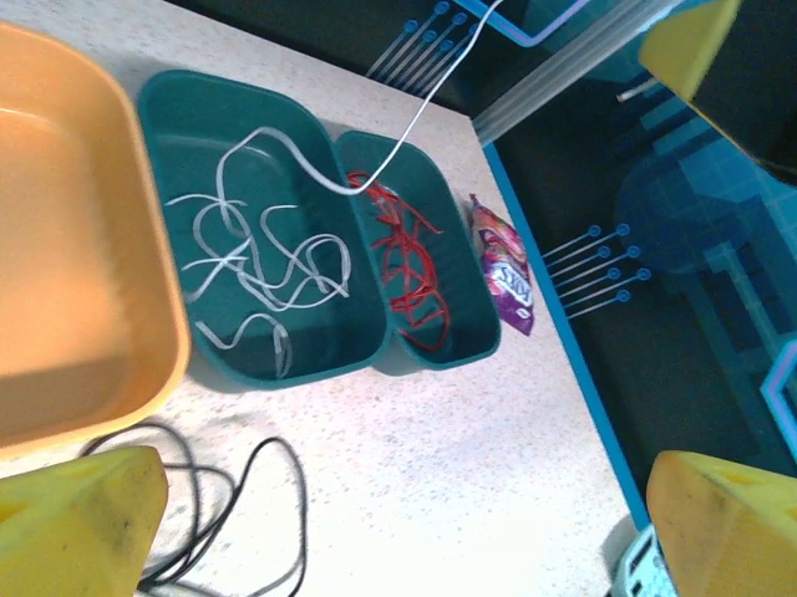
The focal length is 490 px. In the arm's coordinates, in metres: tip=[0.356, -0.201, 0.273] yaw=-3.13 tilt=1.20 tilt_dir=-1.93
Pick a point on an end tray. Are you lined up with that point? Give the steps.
End tray: at (492, 342)
Spot straight below the gripper: (71, 559)
Error right in the image: about 0.292 m
Error up in the image: about 0.212 m
Image right, in the arm's axes = (cos(yaw), sin(yaw)) = (cos(-3.13), sin(-3.13)) = (-1.000, -0.012)
Image up, in the arm's axes = (-sin(yaw), cos(yaw)) = (0.012, -1.000)
Move = error right * image right + error up * image up = 0.292 * (-1.000, -0.012) + 0.212 * (0.012, -1.000) = (-0.289, -0.216) m
New position = tip + move = (0.356, -0.201) + (-0.289, -0.216) = (0.067, -0.417) m
Length of the move = sqrt((-0.289)^2 + (-0.216)^2) = 0.361 m
Lined up (within 0.02 m)? 0.361 >= 0.02, so no
